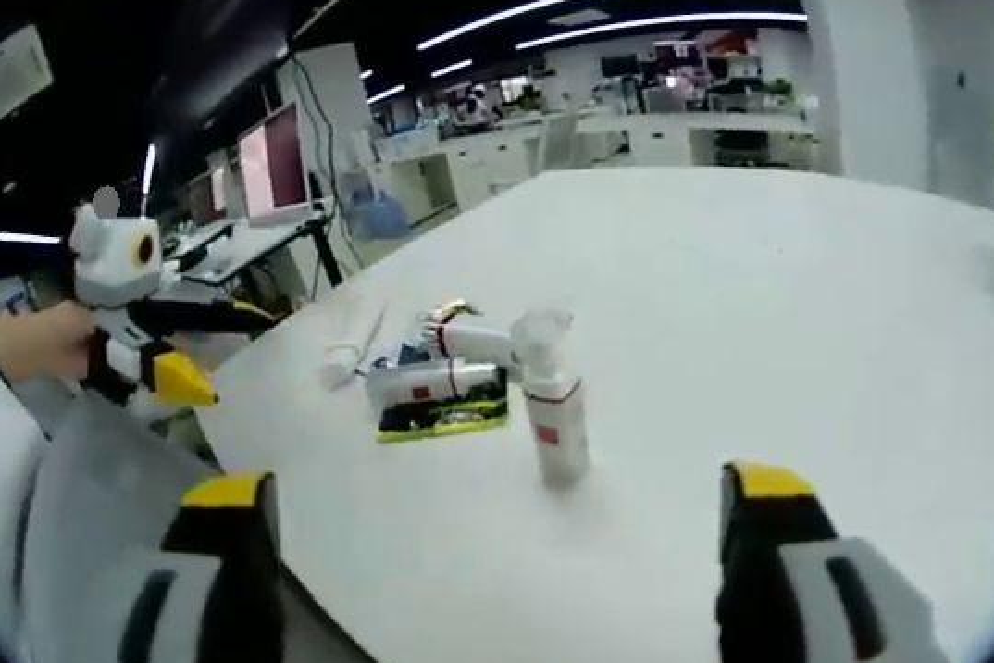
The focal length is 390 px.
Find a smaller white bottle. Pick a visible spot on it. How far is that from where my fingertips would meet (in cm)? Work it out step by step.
Where the fingertips would meet: pixel (530, 458), depth ≈ 12.8 cm
Smaller white bottle: pixel (552, 386), depth ≈ 20.1 cm
Forward = object depth - fingertip depth = 20.1 - 12.8 = 7.3 cm
Right of the fingertips ≈ 1.8 cm
Down from the fingertips ≈ -1.0 cm
Straight-line distance = √(forward² + right² + down²) = √(7.3² + 1.8² + (-1.0)²) = 7.6 cm
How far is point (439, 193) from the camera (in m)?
3.97
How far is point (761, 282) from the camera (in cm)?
38.8
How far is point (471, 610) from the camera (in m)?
0.17
